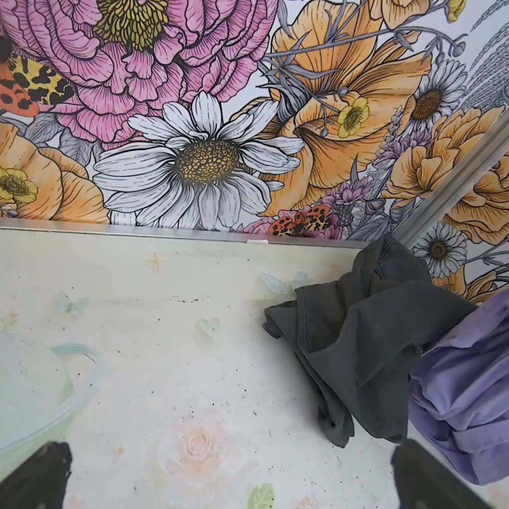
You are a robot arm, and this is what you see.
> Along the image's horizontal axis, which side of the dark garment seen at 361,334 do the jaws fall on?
left
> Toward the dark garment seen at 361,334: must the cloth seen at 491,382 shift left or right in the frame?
left
